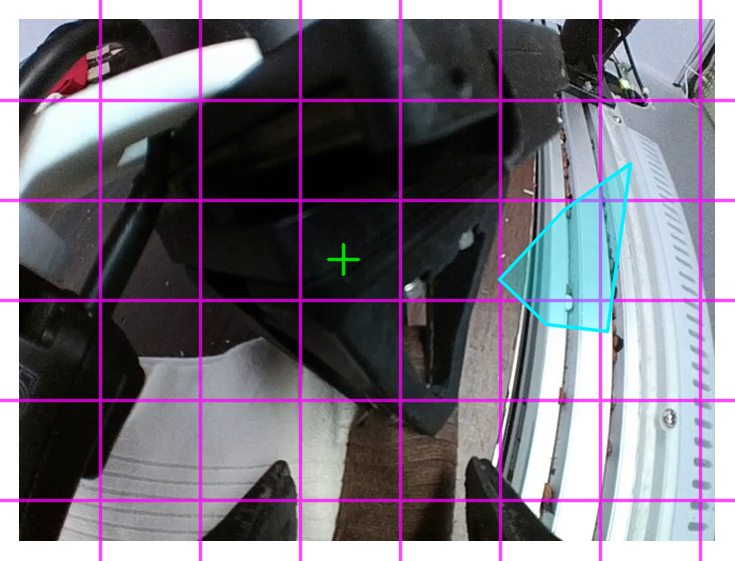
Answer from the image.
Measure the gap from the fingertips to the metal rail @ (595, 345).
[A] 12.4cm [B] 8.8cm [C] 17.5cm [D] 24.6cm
A
